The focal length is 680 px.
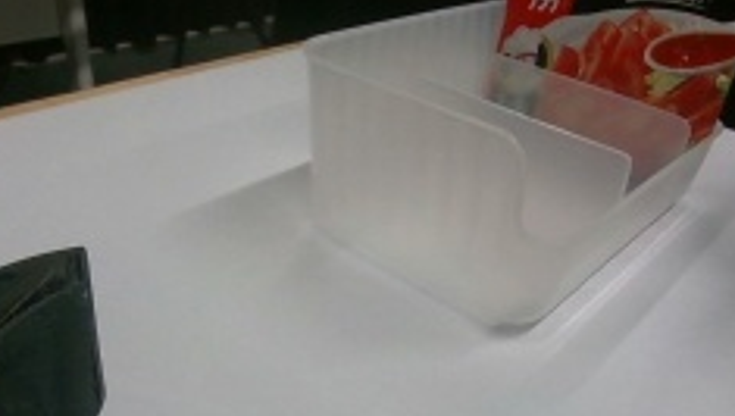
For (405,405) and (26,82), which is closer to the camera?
(405,405)

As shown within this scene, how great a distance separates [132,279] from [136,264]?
1.3cm

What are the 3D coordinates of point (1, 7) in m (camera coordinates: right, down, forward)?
(-0.877, -0.478, 1.644)

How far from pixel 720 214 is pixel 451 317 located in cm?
21.8

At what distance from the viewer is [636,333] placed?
0.987 ft

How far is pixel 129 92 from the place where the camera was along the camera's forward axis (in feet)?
1.59

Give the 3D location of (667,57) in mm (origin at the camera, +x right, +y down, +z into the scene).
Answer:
(168, -84, 384)

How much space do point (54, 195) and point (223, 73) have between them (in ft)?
0.69

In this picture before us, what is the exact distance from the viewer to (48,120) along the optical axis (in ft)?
1.42

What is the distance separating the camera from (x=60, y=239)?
12.61 inches

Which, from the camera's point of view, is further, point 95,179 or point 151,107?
point 151,107

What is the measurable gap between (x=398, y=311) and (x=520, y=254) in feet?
0.21

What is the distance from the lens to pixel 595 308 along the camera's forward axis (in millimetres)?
314

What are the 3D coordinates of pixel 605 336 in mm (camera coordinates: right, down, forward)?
(105, 57, 296)

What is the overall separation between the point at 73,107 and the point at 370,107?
25.9cm

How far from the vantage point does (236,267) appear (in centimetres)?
31.4

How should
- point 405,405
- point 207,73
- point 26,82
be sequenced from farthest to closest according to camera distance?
point 26,82, point 207,73, point 405,405

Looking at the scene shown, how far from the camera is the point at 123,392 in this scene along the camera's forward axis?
0.790 ft

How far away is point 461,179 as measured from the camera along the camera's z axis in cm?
26.6

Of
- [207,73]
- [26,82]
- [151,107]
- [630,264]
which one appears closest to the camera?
[630,264]

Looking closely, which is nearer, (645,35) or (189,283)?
(189,283)

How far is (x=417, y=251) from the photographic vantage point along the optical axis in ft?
0.99

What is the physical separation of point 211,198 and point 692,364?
249 mm
